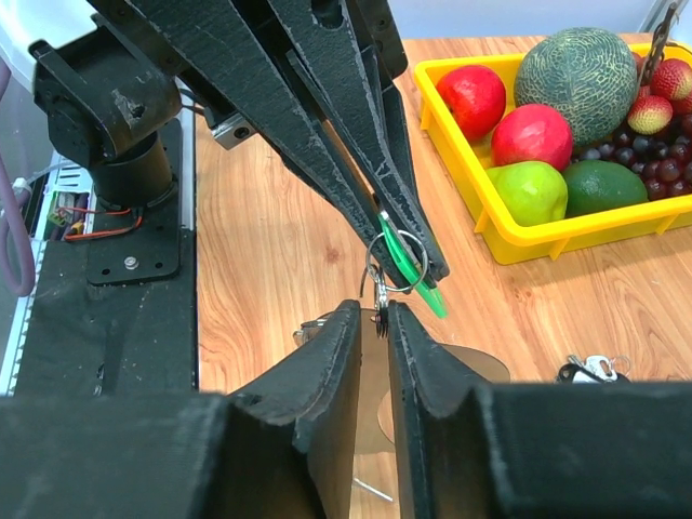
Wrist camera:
> How far from the camera would you say the fruit tray at (617,222) is?
A: 1.184 m
B: 0.375 m
C: 2.105 m
D: 0.666 m
B
> How far from the camera would you say the spot at (436,309) is?
A: 0.149 m
B: 0.077 m
A
> How far from the camera would you say the spot at (178,71) is?
A: 0.272 m
B: 0.991 m
C: 0.143 m
D: 0.519 m
C
> How far from the camera would you say the spot at (571,332) is?
A: 0.379 m
B: 0.041 m
C: 0.180 m
D: 0.086 m
A
> How far from the camera would you say the spot at (34,264) is?
A: 0.380 m
B: 0.254 m
A
> How far from the camera would you say the spot at (475,137) is?
A: 0.756 m
B: 1.202 m
C: 0.475 m
D: 1.912 m
C
